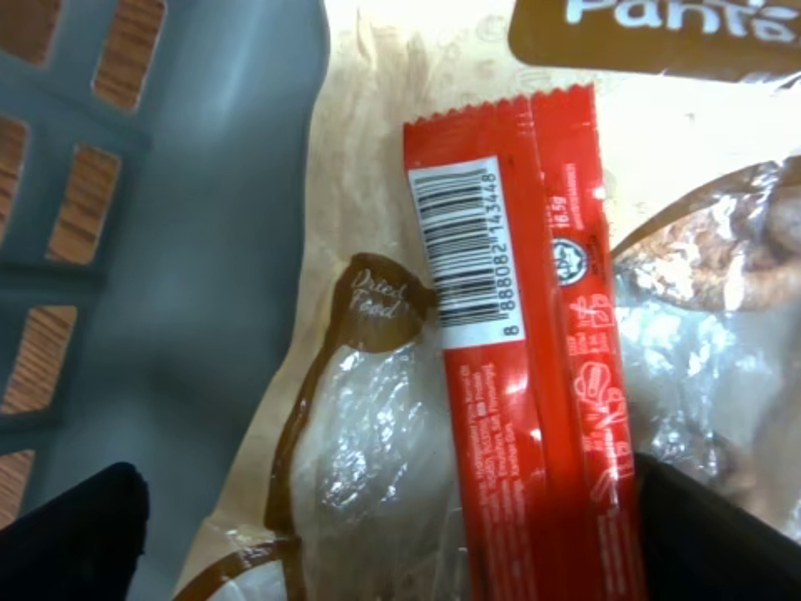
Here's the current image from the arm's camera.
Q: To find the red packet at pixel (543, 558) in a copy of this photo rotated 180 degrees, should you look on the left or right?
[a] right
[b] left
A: [b] left
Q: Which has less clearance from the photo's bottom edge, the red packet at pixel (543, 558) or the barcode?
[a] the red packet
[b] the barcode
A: [a] the red packet
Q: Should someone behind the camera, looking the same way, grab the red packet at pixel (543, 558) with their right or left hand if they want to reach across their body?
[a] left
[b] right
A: [a] left
